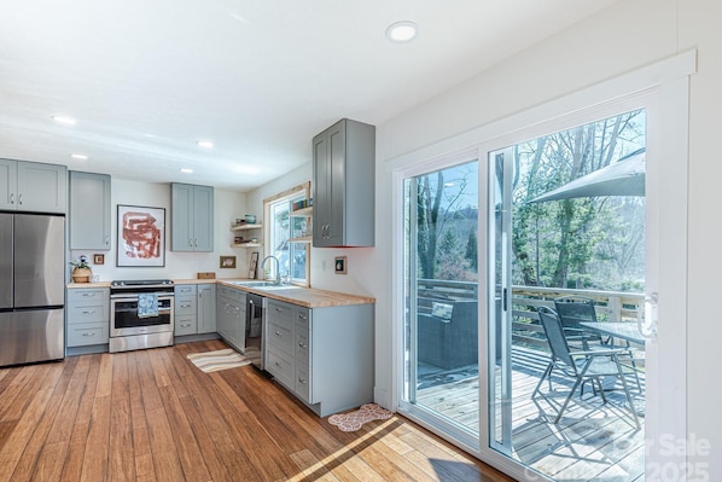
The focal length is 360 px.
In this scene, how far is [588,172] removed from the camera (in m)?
1.87

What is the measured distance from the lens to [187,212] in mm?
5506

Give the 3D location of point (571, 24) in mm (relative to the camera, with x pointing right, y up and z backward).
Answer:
(1046, 1074, -1835)

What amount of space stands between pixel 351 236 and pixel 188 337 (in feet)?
11.8

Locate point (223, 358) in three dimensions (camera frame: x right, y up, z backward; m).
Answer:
(-1.70, -1.45, -4.38)

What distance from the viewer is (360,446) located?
7.86 ft

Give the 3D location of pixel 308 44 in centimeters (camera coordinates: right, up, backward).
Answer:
(-29, 106, -195)

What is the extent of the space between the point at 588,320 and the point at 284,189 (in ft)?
13.0

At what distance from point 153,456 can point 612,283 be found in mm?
2810

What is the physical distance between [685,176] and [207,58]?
2400 millimetres

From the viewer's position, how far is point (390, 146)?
10.0 ft

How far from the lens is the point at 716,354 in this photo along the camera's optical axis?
4.50ft

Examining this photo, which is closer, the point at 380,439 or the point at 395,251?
the point at 380,439

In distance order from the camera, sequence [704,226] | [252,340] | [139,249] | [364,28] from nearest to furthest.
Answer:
[704,226]
[364,28]
[252,340]
[139,249]

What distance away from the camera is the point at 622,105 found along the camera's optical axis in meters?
1.69

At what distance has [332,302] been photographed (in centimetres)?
297

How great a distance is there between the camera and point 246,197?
248 inches

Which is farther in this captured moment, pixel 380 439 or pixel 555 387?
pixel 380 439

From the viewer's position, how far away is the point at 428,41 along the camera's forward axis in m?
1.94

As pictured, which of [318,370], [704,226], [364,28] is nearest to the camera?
[704,226]

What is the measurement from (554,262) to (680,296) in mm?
582

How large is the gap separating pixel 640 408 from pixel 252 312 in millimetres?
3435

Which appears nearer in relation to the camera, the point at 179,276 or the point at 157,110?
the point at 157,110
